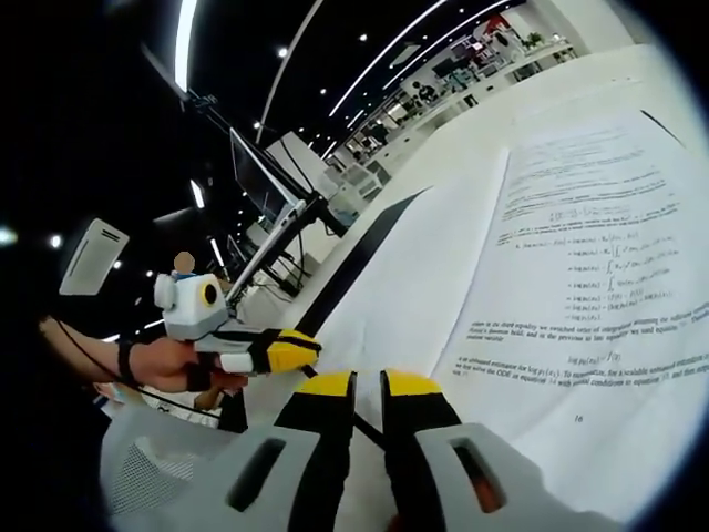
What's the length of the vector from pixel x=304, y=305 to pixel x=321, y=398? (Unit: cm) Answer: 34.6 centimeters
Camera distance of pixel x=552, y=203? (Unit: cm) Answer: 11.2 centimeters
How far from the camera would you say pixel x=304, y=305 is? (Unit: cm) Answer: 41.3 centimeters
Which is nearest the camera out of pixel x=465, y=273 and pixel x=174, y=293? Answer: pixel x=465, y=273
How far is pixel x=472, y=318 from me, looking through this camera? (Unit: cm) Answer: 11.4 centimeters
